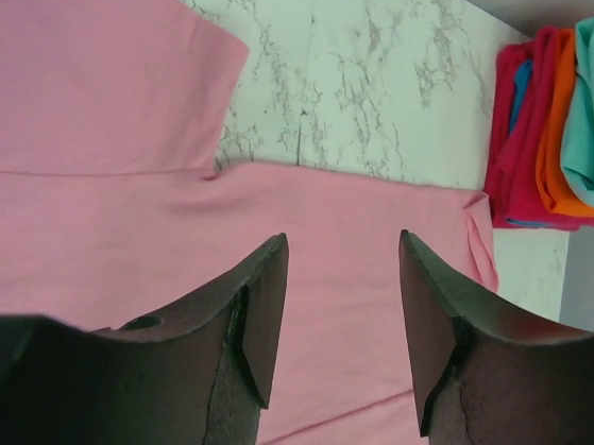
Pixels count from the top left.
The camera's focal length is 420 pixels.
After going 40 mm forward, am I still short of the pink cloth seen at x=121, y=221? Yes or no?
yes
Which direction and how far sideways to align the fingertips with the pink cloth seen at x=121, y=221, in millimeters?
156 to the left
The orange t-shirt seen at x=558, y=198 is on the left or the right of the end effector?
right
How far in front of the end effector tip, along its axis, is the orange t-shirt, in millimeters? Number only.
201
